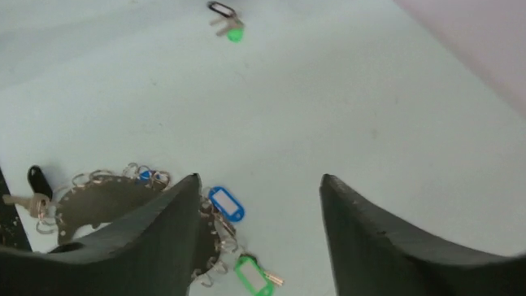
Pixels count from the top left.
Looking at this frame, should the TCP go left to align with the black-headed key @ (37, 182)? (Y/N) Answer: Y
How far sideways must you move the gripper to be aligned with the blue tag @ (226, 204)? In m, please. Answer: 0.040 m to the left to line up with the blue tag @ (226, 204).
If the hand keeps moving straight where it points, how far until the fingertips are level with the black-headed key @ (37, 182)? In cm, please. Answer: 11.7 cm forward.
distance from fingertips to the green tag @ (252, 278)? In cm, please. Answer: 24.4 cm, roughly.
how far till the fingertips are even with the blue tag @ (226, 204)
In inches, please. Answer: Around 4.5 in to go.
